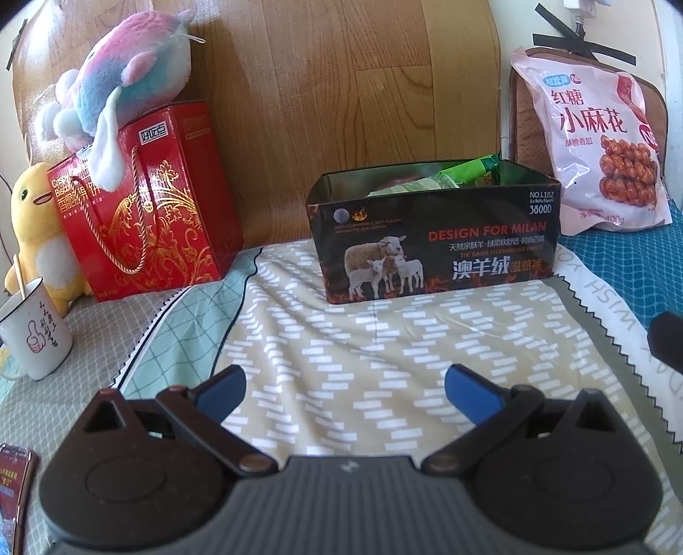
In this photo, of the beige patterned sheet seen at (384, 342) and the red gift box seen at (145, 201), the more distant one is the red gift box.
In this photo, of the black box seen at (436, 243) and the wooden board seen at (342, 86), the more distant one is the wooden board.
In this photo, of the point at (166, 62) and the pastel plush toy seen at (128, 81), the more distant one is the point at (166, 62).
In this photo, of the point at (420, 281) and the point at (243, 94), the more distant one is the point at (243, 94).
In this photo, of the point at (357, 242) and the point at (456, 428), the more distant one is the point at (357, 242).
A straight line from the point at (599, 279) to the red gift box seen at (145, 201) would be 43.8 cm long.
